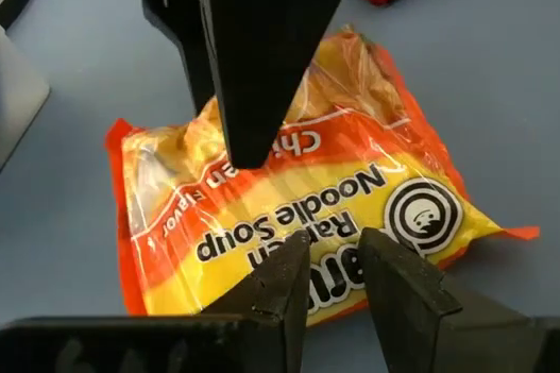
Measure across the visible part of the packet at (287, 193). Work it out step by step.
Actual size ≈ 12.2 cm
Endpoints: (119, 262), (436, 133)
Size in pixels = √((436 − 119)² + (262 − 133)²) = 342 px
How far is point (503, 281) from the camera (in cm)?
9.8
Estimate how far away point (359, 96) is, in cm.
12.8
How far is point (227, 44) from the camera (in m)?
0.080
